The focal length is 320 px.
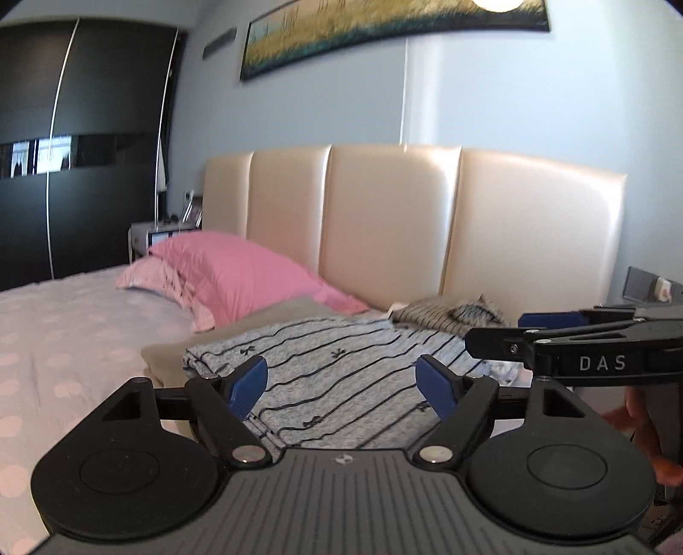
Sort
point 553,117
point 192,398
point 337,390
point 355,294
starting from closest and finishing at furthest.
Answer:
point 192,398, point 337,390, point 553,117, point 355,294

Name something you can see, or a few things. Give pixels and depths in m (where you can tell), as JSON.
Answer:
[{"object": "olive-tan cloth", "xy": [289, 311]}, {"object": "bed", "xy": [63, 340]}, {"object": "cream padded headboard", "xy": [393, 221], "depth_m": 0.938}]

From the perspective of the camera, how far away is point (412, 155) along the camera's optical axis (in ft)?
2.809

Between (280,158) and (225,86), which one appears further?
(225,86)

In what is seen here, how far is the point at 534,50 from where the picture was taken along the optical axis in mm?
618

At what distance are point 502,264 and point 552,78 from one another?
58.7 centimetres

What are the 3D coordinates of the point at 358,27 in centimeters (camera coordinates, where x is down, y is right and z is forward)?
(-99.1, 5.2, 91.2)

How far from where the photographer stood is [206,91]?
1.617 meters

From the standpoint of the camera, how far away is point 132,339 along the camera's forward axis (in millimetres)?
659

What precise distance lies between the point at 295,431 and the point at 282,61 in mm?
1507

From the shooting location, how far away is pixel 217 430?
0.224 feet

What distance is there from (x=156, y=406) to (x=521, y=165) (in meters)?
0.856

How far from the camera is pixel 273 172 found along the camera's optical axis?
121.9 centimetres

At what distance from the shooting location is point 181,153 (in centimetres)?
190.1

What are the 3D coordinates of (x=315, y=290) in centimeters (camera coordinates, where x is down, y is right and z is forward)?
(0.8, -8.5, 90.1)

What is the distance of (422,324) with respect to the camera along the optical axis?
52.9cm

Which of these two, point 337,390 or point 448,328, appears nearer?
point 337,390

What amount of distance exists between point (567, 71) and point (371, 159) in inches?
27.37
